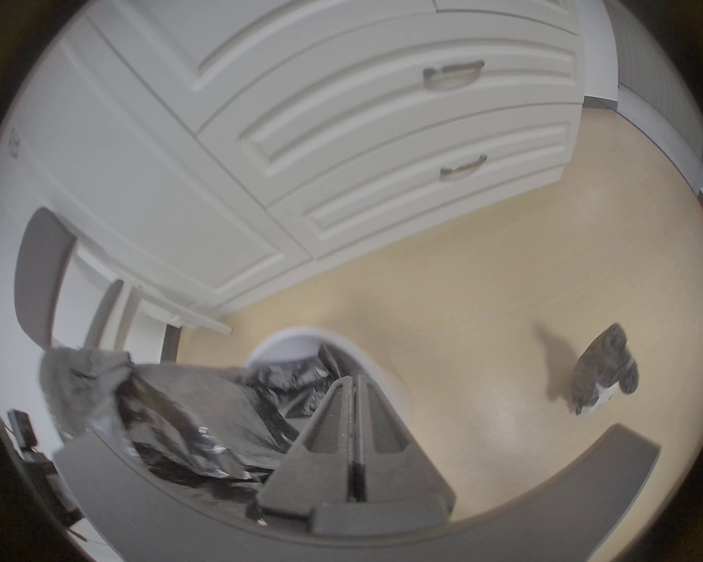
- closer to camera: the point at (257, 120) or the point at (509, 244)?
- The point at (257, 120).
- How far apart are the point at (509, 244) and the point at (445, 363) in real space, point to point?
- 31.1 cm.
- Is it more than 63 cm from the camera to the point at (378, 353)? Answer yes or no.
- No.
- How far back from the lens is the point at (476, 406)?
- 26.8 cm.
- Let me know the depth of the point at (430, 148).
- 28.2 cm.
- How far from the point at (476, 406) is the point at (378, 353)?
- 22.5 cm.
